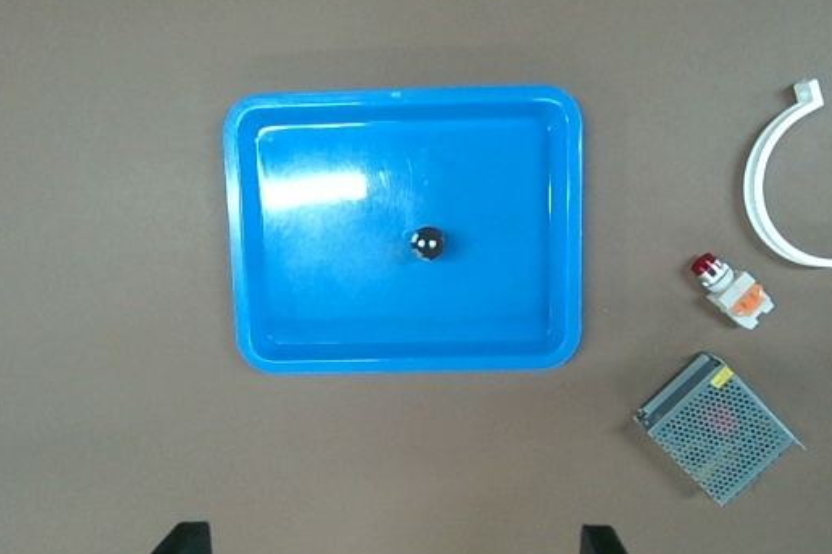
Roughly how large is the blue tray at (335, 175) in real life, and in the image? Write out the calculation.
Real size ≈ 33.4 cm
Edges: (229, 232), (580, 226)
Size in the image = √((580 - 229)² + (232 - 226)²) = 351 px
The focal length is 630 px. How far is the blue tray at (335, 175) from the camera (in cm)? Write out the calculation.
Depth = focal length · real size / size in the image = 630 · 33.4 / 351 = 59.9 cm
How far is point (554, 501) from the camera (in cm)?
66.0
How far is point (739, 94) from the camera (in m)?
0.597
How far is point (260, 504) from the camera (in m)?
0.665
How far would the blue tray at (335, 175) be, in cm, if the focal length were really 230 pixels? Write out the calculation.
Depth = focal length · real size / size in the image = 230 · 33.4 / 351 = 21.9 cm
